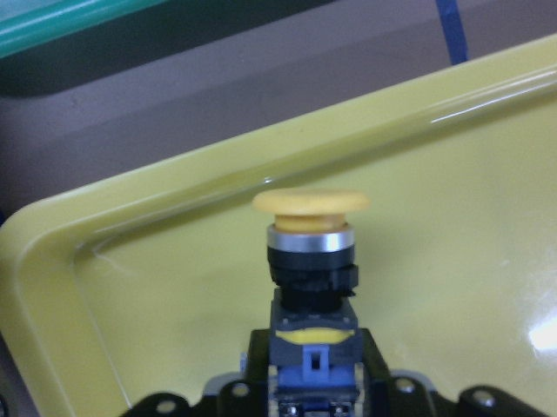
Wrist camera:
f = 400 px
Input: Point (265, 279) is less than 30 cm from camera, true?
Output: Yes
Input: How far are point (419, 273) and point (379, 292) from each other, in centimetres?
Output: 2.4 cm
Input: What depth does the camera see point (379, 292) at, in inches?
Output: 8.3 in
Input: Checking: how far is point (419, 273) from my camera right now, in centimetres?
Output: 21.2 cm
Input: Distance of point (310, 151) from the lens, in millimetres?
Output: 177 mm
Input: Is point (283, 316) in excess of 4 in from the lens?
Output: Yes
